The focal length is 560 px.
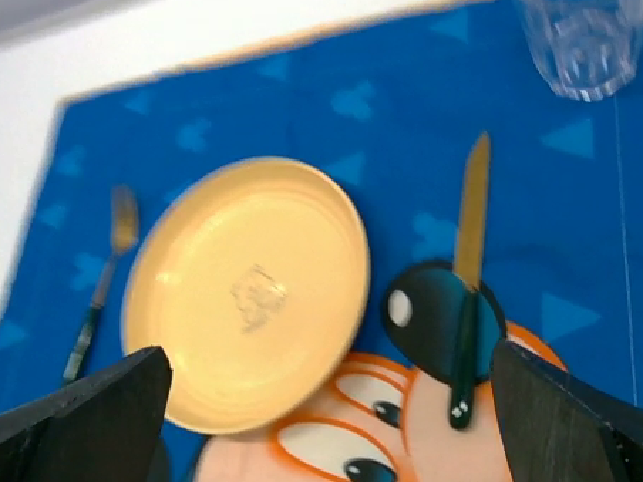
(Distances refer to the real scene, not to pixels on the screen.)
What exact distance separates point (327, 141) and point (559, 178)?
0.174m

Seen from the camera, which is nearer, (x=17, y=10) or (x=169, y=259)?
(x=169, y=259)

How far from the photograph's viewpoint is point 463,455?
0.304 meters

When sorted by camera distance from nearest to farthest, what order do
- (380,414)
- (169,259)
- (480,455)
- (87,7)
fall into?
(480,455), (380,414), (169,259), (87,7)

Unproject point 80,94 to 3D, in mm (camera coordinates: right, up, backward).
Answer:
(-254, 153, -616)

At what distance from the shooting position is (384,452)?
32.3cm

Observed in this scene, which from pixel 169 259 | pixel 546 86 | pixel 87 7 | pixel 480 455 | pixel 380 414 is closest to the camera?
pixel 480 455

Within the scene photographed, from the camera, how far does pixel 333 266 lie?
0.383 m

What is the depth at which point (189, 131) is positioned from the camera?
51.2cm

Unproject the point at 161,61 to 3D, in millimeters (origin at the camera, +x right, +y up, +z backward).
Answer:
(-158, 176, -577)

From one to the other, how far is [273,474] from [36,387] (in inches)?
9.53

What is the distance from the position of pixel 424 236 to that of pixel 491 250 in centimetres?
4.5

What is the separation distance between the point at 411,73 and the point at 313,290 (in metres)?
0.181

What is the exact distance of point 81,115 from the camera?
59.7cm

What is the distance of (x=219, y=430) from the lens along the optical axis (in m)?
0.349

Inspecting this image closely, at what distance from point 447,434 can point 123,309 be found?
0.281 meters

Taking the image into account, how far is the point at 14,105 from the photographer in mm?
670

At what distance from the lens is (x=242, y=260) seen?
422 mm

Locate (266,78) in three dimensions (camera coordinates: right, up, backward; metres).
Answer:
(-0.046, 0.138, -0.496)

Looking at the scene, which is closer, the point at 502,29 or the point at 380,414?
the point at 380,414

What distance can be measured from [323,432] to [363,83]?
26.4 cm

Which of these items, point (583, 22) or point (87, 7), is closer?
point (583, 22)

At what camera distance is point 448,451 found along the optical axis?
12.11 inches
